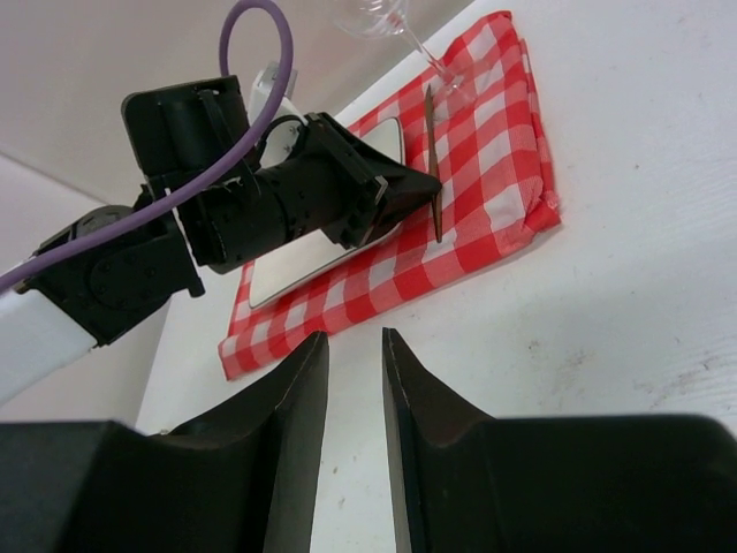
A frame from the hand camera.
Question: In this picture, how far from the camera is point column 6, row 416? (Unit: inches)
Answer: The depth is 27.7 inches.

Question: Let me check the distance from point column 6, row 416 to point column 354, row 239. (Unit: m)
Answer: 0.696 meters

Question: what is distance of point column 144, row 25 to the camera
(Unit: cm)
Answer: Somewhere near 57.7 centimeters.

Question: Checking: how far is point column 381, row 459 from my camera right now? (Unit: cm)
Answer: Depth: 35.3 centimeters.

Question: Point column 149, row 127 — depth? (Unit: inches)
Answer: 10.0 inches from the camera.

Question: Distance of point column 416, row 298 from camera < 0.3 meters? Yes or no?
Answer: No

